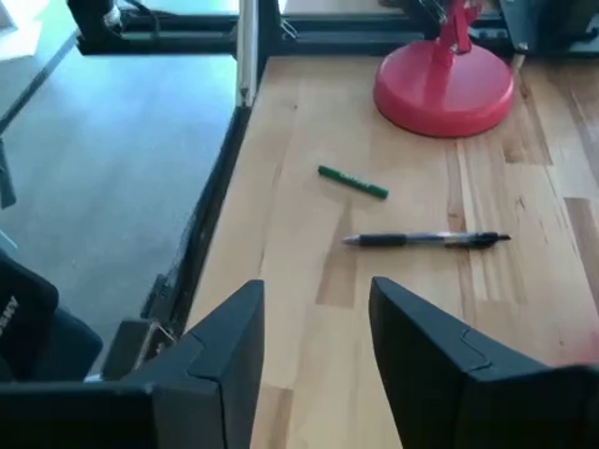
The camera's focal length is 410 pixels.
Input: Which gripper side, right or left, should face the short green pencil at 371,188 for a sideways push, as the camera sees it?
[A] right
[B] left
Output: [A] right
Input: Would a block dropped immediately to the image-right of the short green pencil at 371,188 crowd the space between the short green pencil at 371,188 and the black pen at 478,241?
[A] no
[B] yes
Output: [B] yes
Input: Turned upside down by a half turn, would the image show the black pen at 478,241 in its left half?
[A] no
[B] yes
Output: [B] yes
